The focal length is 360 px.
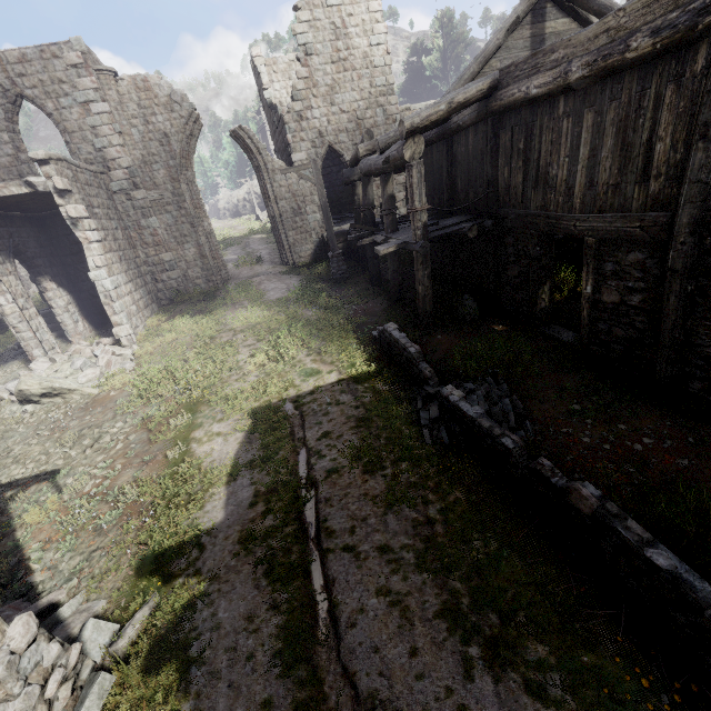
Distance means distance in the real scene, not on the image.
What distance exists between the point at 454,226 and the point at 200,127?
14.1 metres

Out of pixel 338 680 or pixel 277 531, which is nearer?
pixel 338 680

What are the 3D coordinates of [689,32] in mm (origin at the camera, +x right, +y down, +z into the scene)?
(4233, -4092, 4508)

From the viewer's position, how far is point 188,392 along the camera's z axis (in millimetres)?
9367

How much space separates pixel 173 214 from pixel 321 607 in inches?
722

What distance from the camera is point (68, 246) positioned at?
53.0 feet

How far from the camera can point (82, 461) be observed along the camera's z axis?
25.2 ft

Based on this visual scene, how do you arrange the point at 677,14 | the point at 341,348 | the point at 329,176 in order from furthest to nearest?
the point at 329,176
the point at 341,348
the point at 677,14

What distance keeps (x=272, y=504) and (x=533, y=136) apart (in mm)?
8735

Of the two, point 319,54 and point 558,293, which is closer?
point 558,293

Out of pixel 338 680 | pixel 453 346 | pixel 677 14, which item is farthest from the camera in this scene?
pixel 453 346

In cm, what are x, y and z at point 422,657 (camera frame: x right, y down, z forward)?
(65, 291, 344)

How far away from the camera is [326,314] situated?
38.2 feet

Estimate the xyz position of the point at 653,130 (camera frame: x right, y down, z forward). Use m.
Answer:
(4.37, -3.30, 5.21)

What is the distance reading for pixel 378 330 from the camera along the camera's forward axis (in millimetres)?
9414

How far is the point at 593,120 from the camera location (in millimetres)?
6098

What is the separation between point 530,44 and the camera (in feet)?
39.9

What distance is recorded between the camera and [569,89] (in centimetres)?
637

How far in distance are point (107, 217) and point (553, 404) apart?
1725 centimetres

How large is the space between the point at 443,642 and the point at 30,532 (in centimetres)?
691

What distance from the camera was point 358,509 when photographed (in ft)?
16.7

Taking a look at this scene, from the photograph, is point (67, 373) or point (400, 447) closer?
point (400, 447)

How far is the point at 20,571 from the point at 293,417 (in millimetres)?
4765
